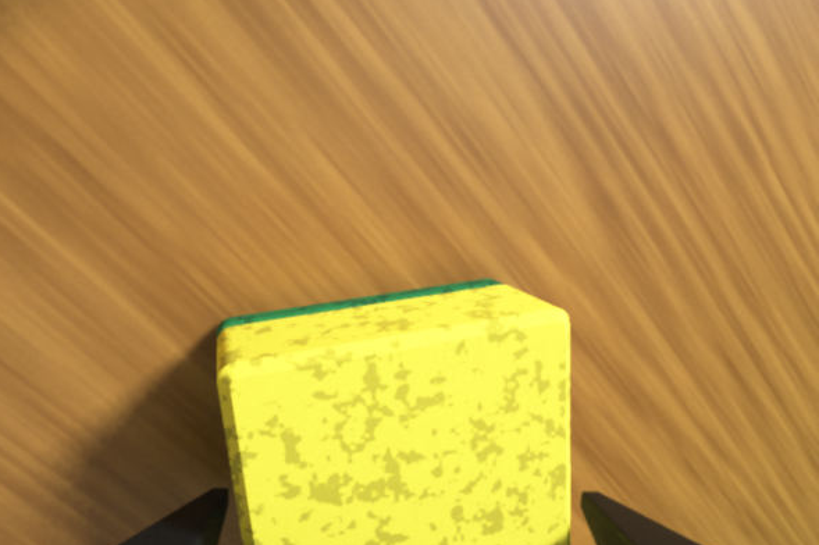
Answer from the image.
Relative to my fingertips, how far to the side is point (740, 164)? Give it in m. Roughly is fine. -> Right: 0.09 meters
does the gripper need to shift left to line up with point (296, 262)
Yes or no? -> Yes
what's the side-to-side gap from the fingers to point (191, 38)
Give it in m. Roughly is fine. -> Left: 0.04 meters
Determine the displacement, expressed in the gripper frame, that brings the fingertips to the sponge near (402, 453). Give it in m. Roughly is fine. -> Left: 0.00 meters, up: 0.02 meters, back: 0.02 meters
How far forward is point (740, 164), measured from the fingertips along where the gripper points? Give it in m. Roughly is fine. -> Approx. 0.04 meters
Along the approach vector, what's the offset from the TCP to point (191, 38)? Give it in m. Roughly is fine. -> Approx. 0.01 meters
